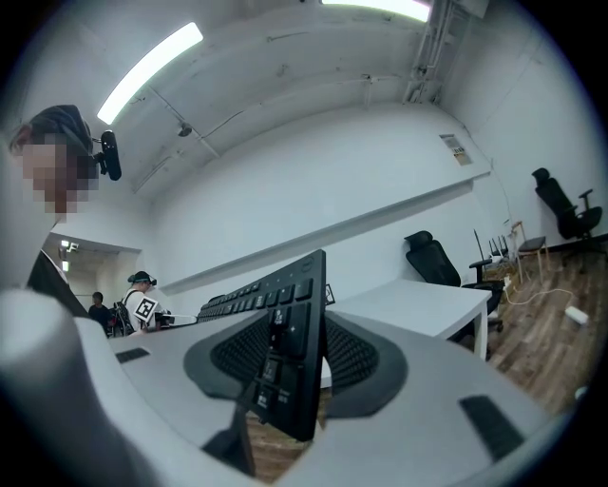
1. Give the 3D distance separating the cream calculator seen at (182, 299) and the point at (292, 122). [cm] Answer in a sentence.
I can't see the cream calculator here.
